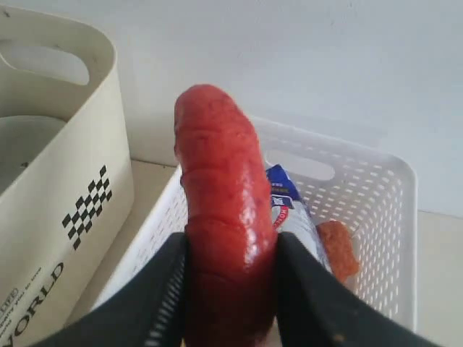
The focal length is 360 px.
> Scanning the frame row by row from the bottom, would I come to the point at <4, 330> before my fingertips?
yes
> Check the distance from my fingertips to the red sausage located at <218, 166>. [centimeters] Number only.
3.8
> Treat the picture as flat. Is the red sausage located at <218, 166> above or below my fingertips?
above
